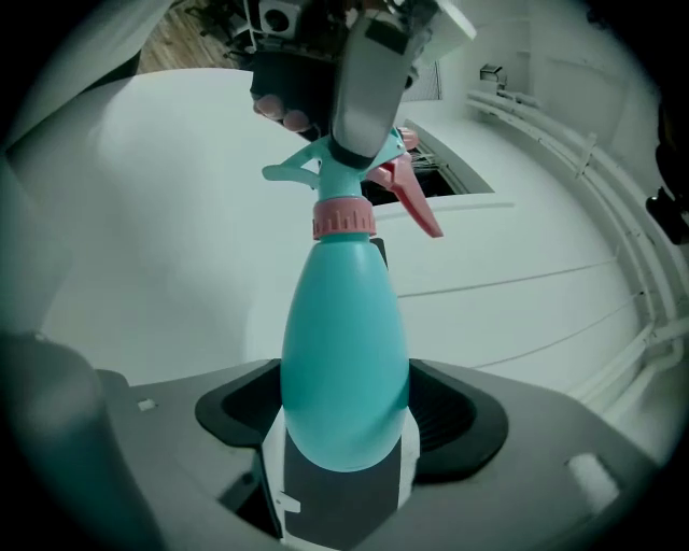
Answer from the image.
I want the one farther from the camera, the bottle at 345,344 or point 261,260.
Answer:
point 261,260
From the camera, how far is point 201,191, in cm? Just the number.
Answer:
19.8
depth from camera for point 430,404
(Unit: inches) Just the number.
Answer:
2.6
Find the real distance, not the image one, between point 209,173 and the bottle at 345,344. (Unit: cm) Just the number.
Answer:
34.6
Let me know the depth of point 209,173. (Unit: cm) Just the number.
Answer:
20.8
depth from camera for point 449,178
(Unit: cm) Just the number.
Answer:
121.7
